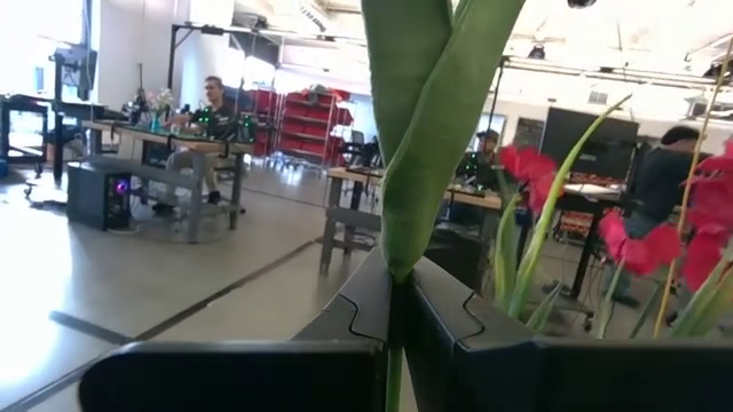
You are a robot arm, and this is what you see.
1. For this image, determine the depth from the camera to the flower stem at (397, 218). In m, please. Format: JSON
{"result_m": 0.08}
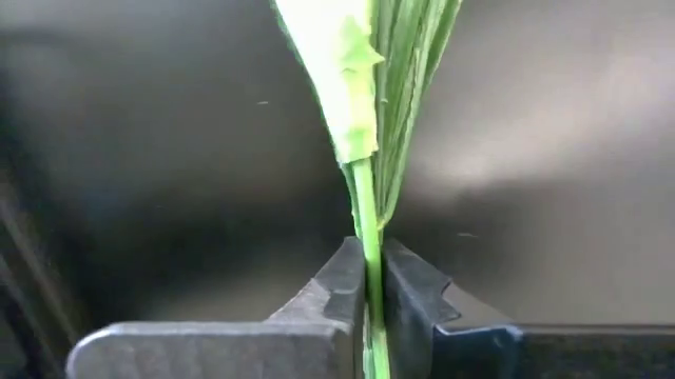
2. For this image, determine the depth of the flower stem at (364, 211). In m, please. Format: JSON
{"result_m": 0.08}
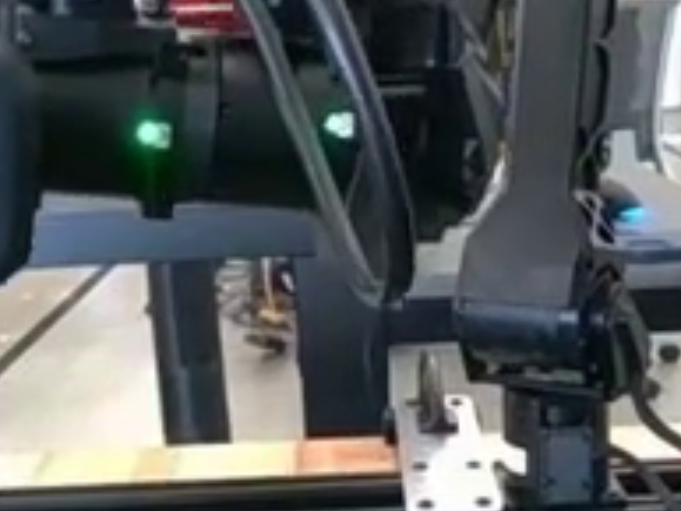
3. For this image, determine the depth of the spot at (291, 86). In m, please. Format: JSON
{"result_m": 0.36}
